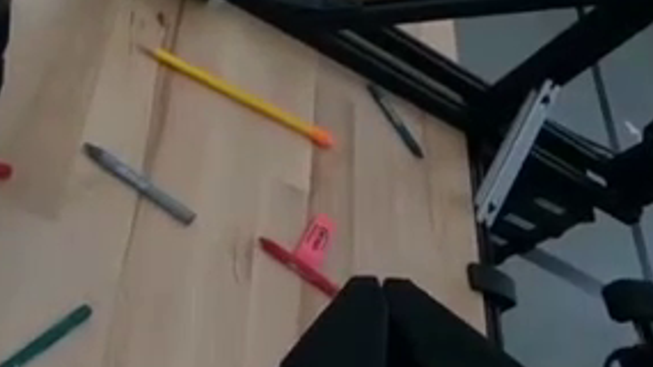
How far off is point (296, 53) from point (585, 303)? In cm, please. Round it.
Approx. 202cm
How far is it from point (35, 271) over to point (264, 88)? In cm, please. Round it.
Approx. 27cm
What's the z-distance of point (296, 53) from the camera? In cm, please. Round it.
Approx. 68cm
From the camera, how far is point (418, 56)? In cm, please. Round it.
Approx. 77cm
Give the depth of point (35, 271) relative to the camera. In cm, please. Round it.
Approx. 43cm
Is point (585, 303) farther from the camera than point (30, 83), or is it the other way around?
Point (585, 303)
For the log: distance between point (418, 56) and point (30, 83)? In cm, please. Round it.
Approx. 41cm
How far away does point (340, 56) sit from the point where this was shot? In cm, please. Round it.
Approx. 71cm
